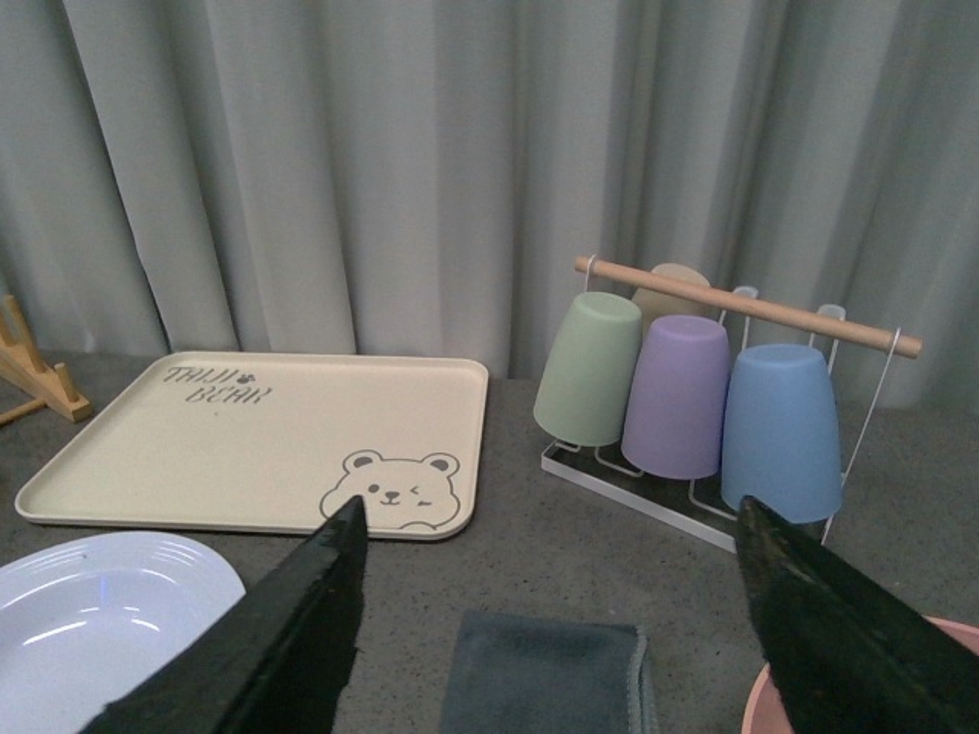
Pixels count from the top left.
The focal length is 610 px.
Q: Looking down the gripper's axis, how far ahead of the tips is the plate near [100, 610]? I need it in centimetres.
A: 19.8
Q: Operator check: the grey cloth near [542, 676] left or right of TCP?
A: right
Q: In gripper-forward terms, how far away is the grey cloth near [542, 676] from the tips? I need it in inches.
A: 5.9
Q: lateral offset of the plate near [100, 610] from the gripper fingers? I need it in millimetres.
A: left 274
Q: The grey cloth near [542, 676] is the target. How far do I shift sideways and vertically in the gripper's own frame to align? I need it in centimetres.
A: right 2.3 and down 27.1
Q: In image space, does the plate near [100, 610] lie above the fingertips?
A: no
